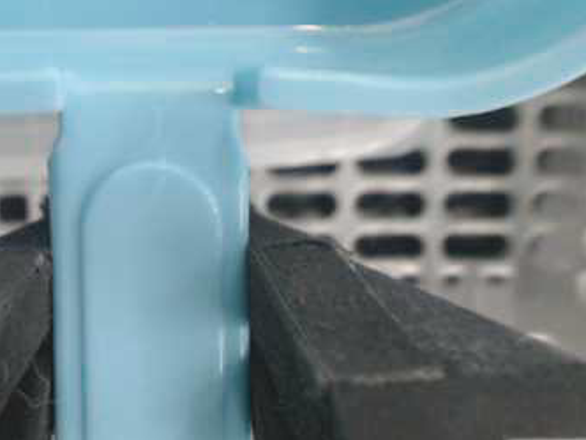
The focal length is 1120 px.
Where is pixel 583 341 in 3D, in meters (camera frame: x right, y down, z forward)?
(0.091, 0.038, 0.365)

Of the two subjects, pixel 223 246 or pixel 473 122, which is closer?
pixel 223 246

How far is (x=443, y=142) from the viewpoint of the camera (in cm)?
36.4

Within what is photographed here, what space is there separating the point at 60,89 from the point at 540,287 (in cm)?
27.4

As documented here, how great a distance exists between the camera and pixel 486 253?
0.378 meters

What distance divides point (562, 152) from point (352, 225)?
0.234 feet

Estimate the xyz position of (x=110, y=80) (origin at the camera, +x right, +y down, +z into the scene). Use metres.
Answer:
(-0.022, -0.017, 0.132)

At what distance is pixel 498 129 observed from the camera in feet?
1.205

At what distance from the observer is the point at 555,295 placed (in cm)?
37.5

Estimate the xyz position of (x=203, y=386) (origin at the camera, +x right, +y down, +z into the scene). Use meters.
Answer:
(-0.011, 0.020, 0.134)

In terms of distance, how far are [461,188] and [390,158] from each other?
0.080 feet

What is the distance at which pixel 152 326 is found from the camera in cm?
13.3

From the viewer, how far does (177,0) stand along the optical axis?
0.168m

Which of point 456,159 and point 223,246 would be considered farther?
point 456,159

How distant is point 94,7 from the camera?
16.6 centimetres

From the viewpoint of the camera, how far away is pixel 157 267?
132 millimetres

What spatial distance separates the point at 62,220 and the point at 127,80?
0.060 feet

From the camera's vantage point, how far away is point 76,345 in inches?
5.20

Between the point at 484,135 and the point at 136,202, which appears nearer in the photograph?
the point at 136,202

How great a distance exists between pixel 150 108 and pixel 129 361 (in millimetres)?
30
